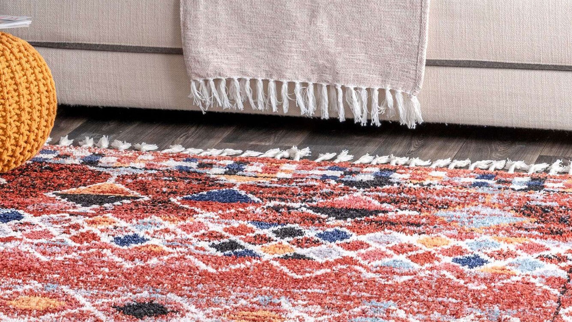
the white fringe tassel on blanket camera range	3.20 m
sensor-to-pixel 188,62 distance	3.22 m
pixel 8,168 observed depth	2.76 m
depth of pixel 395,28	3.09 m
